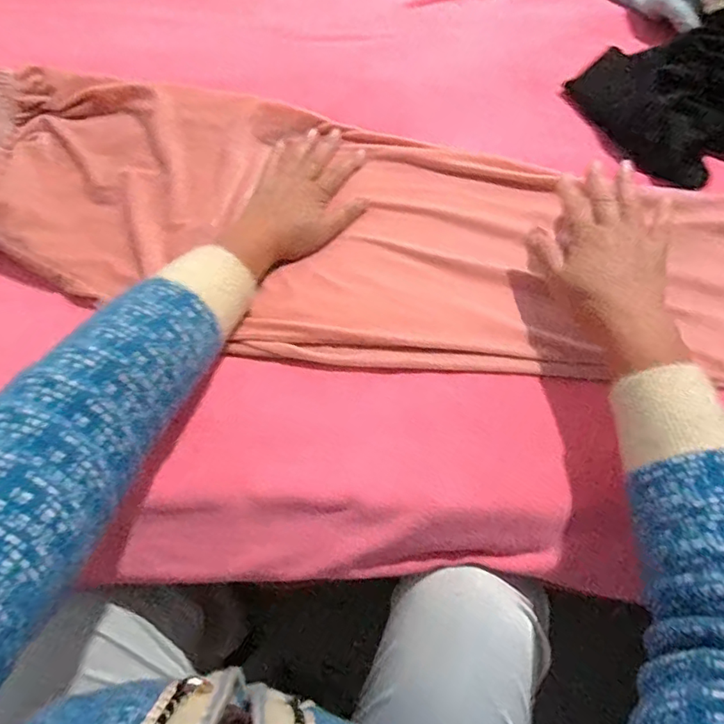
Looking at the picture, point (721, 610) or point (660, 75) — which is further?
point (660, 75)

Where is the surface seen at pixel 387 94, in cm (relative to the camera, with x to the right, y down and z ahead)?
(3.2, -31.7, 58.6)

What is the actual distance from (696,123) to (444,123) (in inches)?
10.34

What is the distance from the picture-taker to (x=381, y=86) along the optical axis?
0.588 meters

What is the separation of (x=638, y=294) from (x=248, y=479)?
0.348m

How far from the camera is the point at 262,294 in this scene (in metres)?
0.486

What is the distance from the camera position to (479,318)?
0.481m

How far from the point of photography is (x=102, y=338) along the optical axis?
13.77 inches

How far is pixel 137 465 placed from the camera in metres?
0.354

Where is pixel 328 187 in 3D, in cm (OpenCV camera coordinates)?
(-3.6, -19.2, 54.7)

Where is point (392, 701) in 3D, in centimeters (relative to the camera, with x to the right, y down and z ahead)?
(2.8, 29.3, 44.2)

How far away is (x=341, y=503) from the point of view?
433 mm

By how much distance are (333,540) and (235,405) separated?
0.144 meters

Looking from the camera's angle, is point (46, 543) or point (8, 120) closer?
point (46, 543)

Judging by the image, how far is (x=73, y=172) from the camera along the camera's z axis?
1.765ft

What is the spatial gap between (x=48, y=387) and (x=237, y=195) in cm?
30.1

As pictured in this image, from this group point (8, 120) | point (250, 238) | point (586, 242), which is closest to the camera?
point (586, 242)

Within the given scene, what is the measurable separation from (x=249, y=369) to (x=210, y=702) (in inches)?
9.77

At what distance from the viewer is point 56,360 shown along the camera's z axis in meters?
0.330

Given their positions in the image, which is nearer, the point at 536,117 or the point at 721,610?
the point at 721,610

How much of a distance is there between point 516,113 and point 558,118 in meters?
0.047

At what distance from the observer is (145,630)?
1.645 feet

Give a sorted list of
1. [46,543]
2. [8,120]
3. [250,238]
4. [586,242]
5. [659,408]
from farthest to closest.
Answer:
1. [8,120]
2. [250,238]
3. [586,242]
4. [659,408]
5. [46,543]
